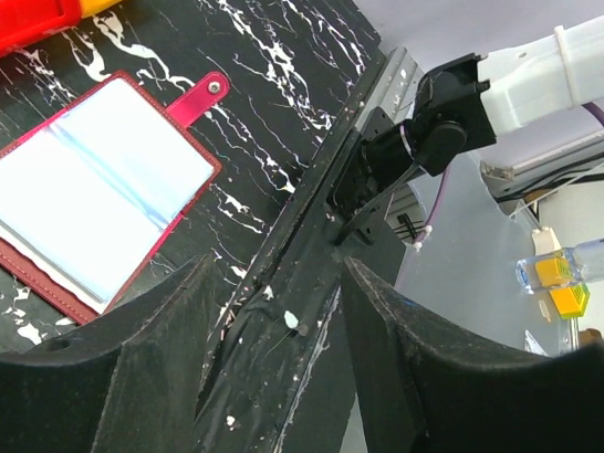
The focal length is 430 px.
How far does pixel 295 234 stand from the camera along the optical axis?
387 mm

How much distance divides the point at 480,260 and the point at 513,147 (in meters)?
0.230

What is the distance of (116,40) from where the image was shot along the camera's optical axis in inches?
12.53

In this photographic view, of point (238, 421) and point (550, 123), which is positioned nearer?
point (238, 421)

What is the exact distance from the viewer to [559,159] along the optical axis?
2.278 feet

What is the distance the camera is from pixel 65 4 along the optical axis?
0.830ft

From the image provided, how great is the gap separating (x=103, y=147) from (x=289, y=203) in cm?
16.9

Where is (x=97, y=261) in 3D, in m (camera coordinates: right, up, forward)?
(-0.120, -0.020, 0.248)

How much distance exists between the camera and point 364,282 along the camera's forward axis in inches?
4.58

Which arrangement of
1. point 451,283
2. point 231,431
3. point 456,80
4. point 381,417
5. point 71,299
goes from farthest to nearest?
1. point 451,283
2. point 456,80
3. point 231,431
4. point 71,299
5. point 381,417

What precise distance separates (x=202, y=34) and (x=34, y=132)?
0.635ft

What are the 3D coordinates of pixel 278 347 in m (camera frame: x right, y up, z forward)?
(-0.018, -0.092, 0.332)

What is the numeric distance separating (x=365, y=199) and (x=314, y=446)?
0.240 m

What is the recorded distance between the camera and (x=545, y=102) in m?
0.363

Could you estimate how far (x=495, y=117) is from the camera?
1.245 feet

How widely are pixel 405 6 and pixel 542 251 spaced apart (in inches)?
18.85

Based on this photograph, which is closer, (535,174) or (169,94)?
(169,94)

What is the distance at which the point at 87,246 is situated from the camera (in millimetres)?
247

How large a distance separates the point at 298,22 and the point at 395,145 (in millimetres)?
196

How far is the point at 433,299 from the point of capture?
0.498 m

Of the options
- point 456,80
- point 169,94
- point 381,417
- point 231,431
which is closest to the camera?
point 381,417

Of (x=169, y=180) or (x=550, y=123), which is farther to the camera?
(x=550, y=123)

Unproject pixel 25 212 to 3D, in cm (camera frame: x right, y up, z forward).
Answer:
(-15.1, 0.8, 22.9)
